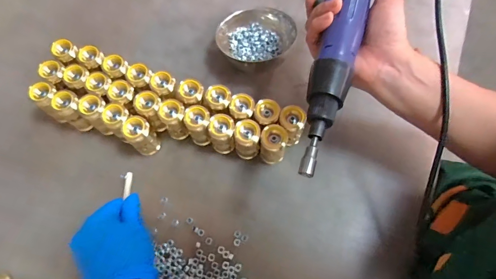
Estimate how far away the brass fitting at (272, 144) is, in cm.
38.8
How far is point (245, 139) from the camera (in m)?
0.368
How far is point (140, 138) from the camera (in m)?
0.374
